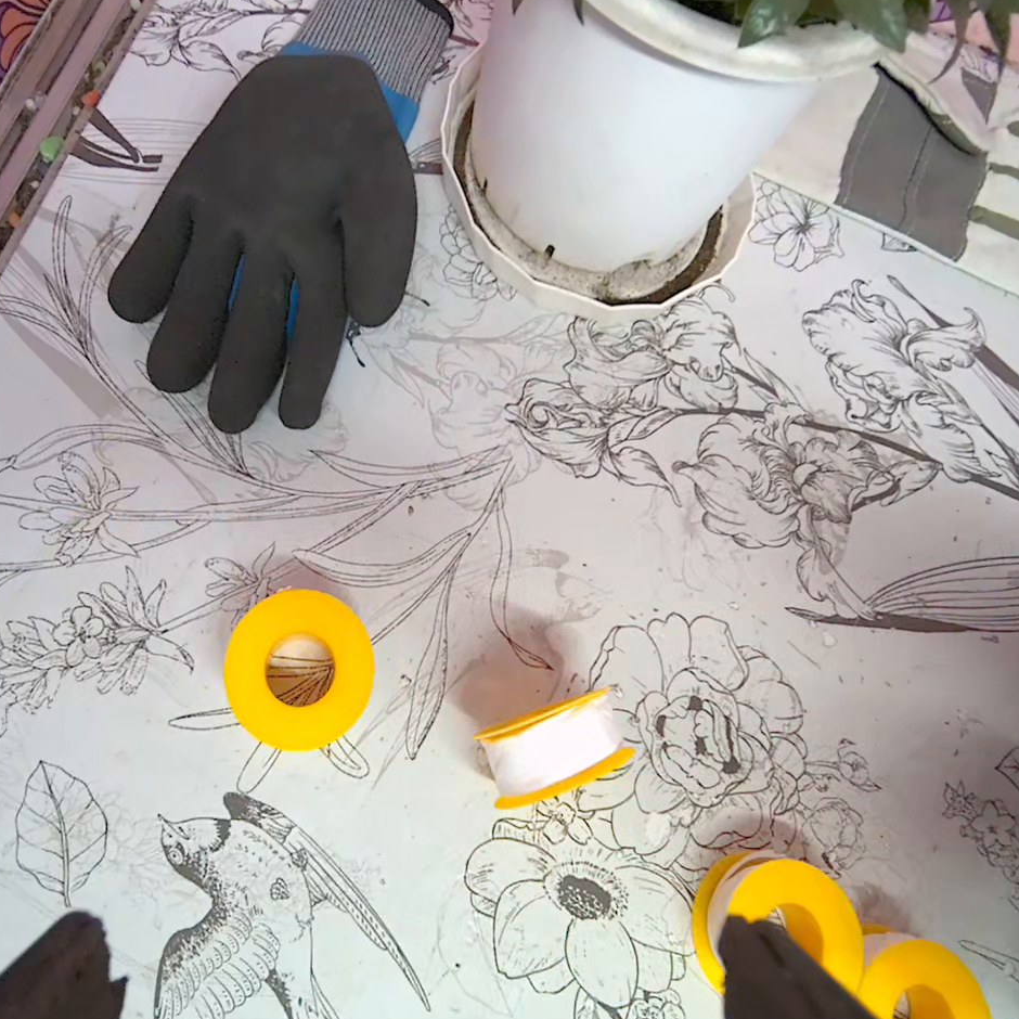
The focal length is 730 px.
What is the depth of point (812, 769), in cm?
32.9
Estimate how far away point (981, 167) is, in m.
0.42
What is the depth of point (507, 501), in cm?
34.2
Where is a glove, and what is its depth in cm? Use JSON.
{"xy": [272, 248], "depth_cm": 32.8}
